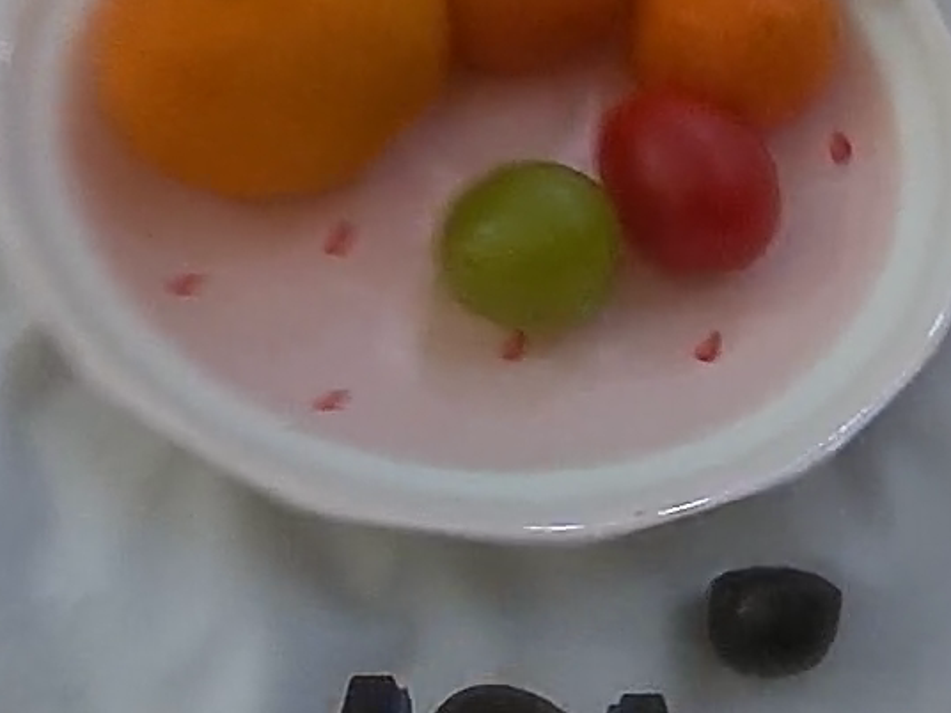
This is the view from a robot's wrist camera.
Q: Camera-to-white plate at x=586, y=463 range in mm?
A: The camera is separated from the white plate at x=586, y=463 by 184 mm.
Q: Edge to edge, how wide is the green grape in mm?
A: The green grape measures 32 mm across.
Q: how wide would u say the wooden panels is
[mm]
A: The camera can't see the wooden panels from here.
